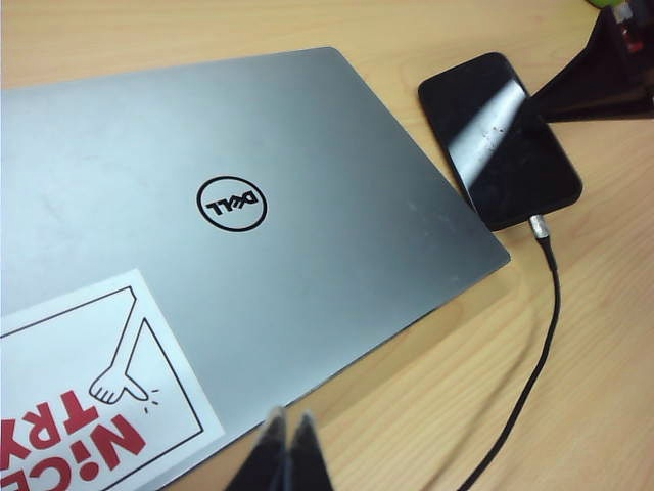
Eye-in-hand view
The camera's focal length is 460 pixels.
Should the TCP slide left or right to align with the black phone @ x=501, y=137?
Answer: The black phone @ x=501, y=137 lies to the gripper's right.
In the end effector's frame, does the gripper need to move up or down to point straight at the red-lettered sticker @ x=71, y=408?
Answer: In the tool frame, the vertical direction toward the red-lettered sticker @ x=71, y=408 is down.
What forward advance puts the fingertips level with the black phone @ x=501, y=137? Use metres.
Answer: The fingertips would draw level with the black phone @ x=501, y=137 after a forward move of 0.31 metres.
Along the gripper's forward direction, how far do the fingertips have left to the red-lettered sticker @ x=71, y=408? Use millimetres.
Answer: Measured along the approach axis, the fingertips are short of the red-lettered sticker @ x=71, y=408 by 68 millimetres.
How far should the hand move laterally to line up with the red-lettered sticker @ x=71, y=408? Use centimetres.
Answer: Centering the tool tip on the red-lettered sticker @ x=71, y=408 calls for a sideways translation of 10 centimetres to the left.
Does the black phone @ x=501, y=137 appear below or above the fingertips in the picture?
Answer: In the picture, the black phone @ x=501, y=137 is above the fingertips.
